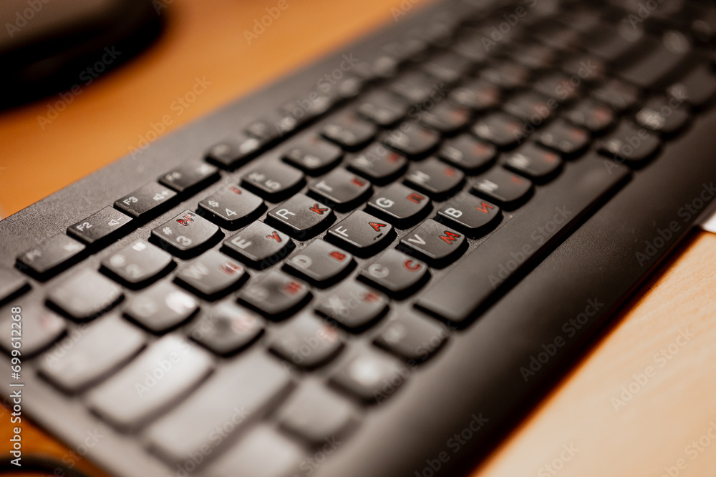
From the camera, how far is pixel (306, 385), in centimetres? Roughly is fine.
about 19 centimetres
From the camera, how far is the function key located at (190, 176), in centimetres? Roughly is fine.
about 25 centimetres
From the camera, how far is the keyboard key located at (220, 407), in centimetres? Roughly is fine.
about 19 centimetres
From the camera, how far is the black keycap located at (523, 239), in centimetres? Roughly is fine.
about 23 centimetres
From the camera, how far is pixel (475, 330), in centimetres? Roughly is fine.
about 21 centimetres
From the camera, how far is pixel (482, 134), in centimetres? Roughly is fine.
about 27 centimetres
